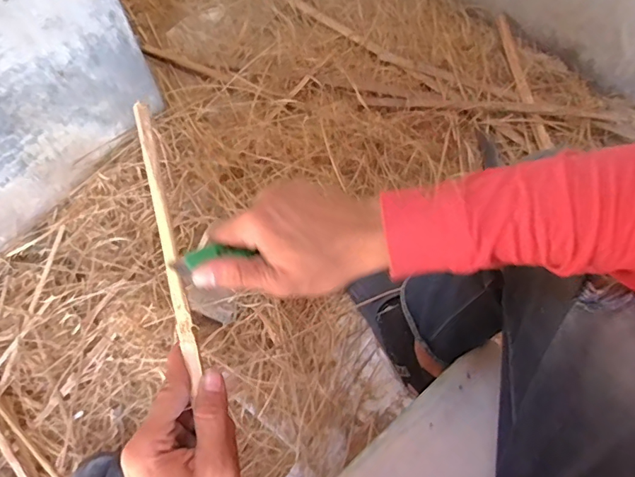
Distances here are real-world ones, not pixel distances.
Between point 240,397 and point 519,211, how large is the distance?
64.9 cm

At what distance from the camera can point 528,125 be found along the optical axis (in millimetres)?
1030

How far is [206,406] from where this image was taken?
0.32 m

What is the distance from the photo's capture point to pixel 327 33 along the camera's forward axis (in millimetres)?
1182

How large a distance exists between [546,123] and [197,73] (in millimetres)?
816

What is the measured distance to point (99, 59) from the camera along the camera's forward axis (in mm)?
836

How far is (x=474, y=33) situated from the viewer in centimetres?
115.0

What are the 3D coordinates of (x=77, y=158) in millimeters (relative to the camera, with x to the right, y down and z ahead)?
(-468, -155, 912)

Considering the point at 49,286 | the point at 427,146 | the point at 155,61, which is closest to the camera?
the point at 49,286

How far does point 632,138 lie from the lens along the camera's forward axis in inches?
40.68

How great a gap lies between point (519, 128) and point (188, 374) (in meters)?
0.95

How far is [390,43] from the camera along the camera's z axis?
3.807ft

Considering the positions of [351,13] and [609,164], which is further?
[351,13]

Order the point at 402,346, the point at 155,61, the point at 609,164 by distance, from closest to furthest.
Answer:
1. the point at 609,164
2. the point at 402,346
3. the point at 155,61

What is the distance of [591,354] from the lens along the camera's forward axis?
1.325ft

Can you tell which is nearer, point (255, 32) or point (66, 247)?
point (66, 247)

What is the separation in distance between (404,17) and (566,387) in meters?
1.04

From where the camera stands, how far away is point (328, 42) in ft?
3.85

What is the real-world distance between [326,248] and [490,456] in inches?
15.35

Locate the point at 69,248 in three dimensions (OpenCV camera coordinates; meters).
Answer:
(-0.494, 0.020, 0.933)

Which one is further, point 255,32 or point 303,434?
point 255,32

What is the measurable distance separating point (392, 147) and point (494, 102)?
0.895ft

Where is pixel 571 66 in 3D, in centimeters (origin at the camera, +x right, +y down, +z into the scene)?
(60.9, -41.3, 112.2)
